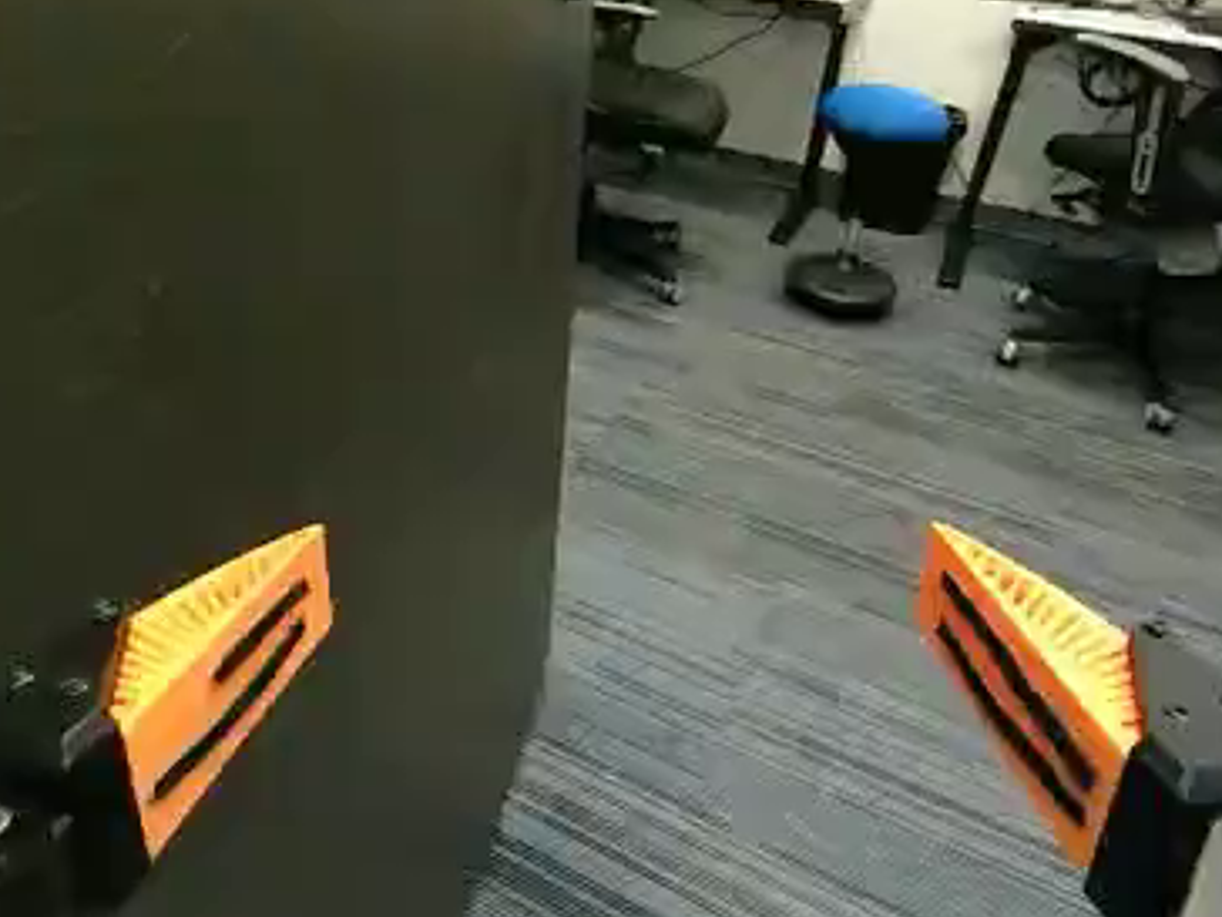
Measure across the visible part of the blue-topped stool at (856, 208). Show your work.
Real size ~ 59.5 cm
Edge pixels: (818, 309), (902, 90)
Size in the image = sqrt((902 - 818)**2 + (309 - 90)**2) = 235 px
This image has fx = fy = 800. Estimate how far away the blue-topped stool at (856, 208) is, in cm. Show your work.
Distance from the camera = focal length * real size / size in the image = 800 * 59.5 / 235 = 202.6 cm
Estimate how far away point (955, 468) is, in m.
1.72
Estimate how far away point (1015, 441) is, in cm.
182.1
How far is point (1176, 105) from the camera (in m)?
1.68
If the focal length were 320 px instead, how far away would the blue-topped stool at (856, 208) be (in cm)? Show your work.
Distance from the camera = focal length * real size / size in the image = 320 * 59.5 / 235 = 81.0 cm
